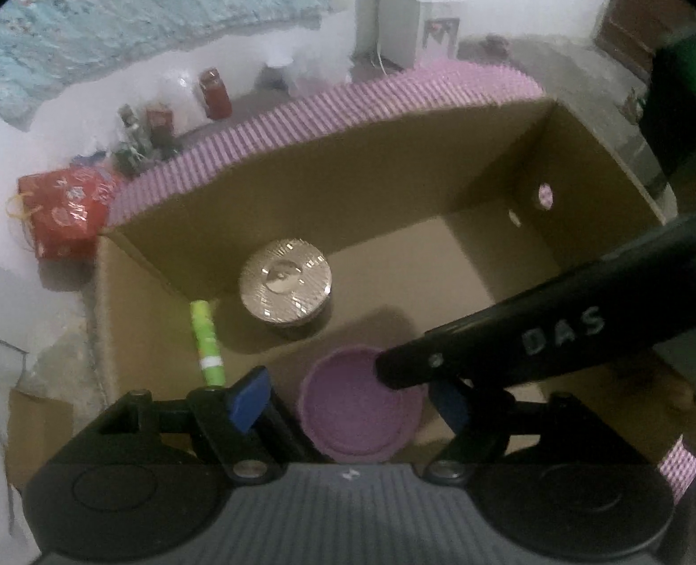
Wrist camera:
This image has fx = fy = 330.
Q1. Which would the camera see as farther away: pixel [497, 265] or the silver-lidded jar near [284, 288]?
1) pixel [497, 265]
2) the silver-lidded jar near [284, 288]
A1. 1

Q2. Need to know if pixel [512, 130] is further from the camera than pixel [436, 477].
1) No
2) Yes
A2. 2

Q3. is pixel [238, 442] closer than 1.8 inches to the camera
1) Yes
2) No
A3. 2

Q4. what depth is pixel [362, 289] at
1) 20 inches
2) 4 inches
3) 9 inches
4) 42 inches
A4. 3

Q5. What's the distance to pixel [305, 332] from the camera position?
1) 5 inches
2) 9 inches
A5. 2

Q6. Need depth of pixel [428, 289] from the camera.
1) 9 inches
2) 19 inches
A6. 1

